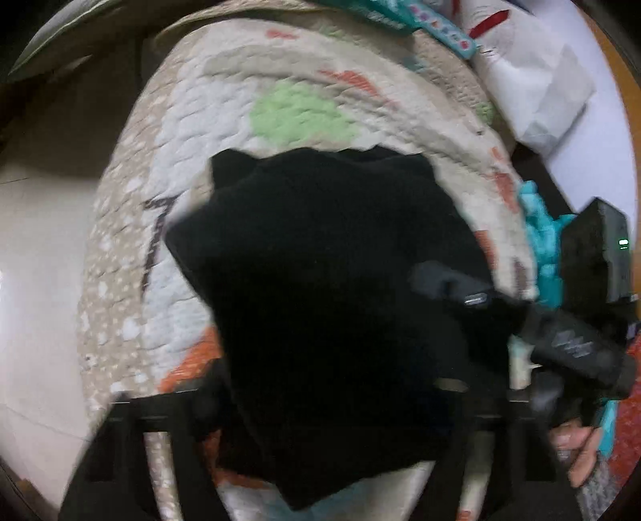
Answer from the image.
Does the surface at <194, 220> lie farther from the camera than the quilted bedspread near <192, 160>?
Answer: no
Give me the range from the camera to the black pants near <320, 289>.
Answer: approximately 11.5 centimetres
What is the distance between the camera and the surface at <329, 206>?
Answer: approximately 12.8 centimetres
